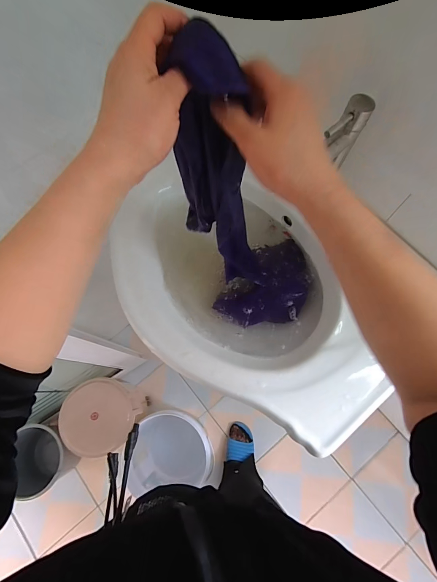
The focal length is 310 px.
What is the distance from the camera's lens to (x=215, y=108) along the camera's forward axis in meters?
0.247

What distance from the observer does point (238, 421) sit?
1128mm

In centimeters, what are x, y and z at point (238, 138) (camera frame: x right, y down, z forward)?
(1.5, -11.7, 23.4)

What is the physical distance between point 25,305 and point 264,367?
13.46 inches

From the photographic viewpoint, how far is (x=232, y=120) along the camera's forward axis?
0.764ft

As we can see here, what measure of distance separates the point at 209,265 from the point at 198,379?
0.198 m

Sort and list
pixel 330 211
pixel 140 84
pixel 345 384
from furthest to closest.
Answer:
1. pixel 345 384
2. pixel 330 211
3. pixel 140 84

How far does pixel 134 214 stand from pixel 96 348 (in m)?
0.640

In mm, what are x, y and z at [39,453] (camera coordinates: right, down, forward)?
(-657, 596, 1126)

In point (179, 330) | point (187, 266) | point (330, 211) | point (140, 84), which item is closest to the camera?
point (140, 84)

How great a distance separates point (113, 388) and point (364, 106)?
3.038 feet

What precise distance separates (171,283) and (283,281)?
201mm

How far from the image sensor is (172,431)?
45.40 inches

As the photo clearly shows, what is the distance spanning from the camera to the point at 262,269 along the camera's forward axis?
54.2cm

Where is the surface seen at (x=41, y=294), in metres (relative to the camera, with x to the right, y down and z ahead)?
(-0.120, 0.002, 0.209)

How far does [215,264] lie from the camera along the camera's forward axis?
1.778 feet

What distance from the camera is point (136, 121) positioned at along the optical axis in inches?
7.85

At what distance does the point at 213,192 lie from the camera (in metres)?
0.334

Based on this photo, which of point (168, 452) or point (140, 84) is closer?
point (140, 84)

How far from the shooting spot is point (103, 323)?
1170 mm

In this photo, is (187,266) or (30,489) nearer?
(187,266)

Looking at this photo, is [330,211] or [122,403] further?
[122,403]

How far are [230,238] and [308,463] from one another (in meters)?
1.007
